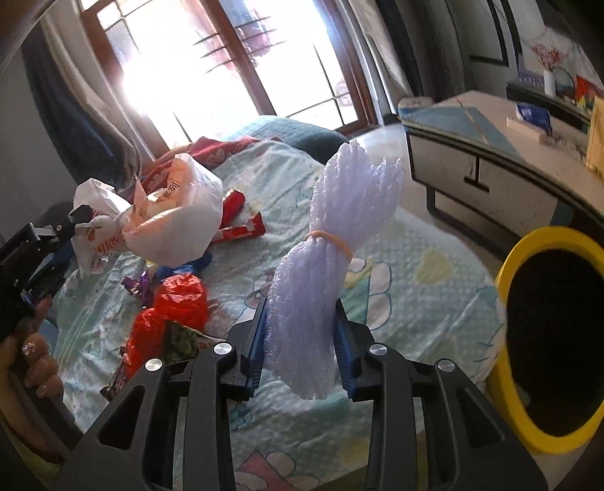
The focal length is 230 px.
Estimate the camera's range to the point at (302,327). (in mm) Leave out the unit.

101

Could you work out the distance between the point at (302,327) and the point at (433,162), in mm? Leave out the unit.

836

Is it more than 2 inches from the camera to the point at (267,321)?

Yes

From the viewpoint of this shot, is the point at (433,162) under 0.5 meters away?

No

